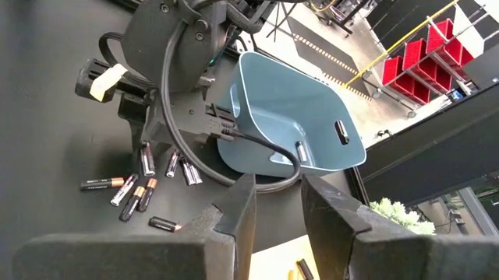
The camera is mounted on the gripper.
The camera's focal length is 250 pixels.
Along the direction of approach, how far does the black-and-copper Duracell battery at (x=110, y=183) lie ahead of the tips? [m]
0.163 metres
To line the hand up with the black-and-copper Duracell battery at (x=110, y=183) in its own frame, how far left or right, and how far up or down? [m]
left 0.178 metres, then down 0.094 metres
